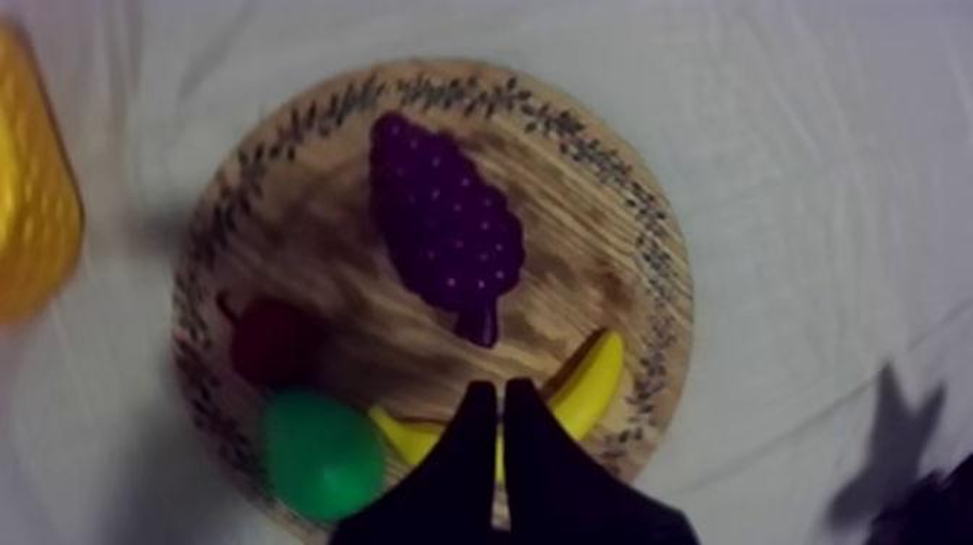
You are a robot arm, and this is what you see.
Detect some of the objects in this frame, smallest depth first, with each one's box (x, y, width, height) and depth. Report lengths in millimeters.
1. yellow plastic basket: [0, 22, 83, 303], 233 mm
2. green toy fruit: [264, 390, 121, 130], 264 mm
3. red toy cherry: [217, 293, 106, 95], 279 mm
4. dark purple object: [369, 113, 155, 235], 286 mm
5. yellow toy banana: [369, 330, 255, 153], 313 mm
6. round wooden board: [174, 59, 518, 483], 318 mm

